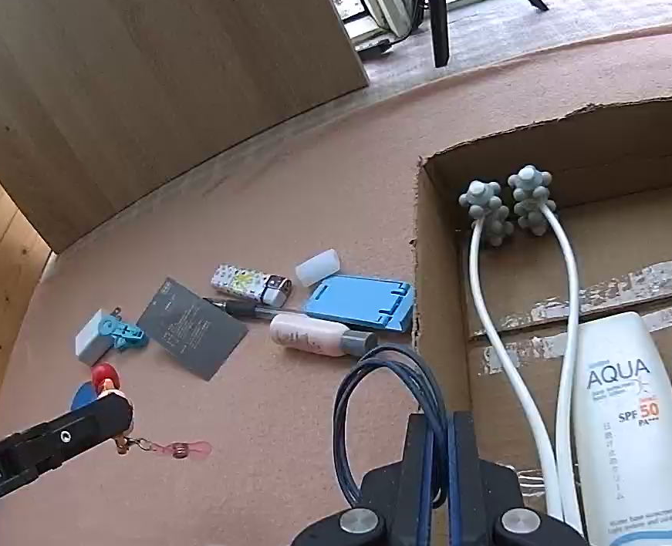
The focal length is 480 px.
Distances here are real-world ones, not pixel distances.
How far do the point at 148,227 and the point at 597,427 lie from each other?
1.661 feet

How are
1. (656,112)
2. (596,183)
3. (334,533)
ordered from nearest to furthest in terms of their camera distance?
(334,533) → (656,112) → (596,183)

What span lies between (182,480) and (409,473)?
0.261 m

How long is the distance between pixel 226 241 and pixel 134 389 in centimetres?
15.3

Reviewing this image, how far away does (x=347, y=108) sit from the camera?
1.532 feet

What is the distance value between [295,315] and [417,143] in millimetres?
174

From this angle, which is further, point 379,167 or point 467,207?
point 379,167

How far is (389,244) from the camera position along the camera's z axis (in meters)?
0.322

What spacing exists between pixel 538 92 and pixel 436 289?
22.7cm

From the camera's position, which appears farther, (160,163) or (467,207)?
(160,163)

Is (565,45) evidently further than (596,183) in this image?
Yes

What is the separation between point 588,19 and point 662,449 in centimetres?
43.6

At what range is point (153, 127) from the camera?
52.8 centimetres

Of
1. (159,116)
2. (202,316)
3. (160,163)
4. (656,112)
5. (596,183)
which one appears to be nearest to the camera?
(656,112)

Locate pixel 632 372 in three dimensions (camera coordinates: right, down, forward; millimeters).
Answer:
(119, 40, 163)

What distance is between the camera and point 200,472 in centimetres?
29.3

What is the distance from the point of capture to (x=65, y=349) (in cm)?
48.6

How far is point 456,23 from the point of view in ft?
1.607

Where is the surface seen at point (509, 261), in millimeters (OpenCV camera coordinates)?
(99, -7, 259)

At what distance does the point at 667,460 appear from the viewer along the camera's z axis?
5.30 inches

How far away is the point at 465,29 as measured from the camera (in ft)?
1.540

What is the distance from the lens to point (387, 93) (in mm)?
447

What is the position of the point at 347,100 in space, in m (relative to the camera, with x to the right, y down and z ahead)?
(0.006, -0.180, 0.477)
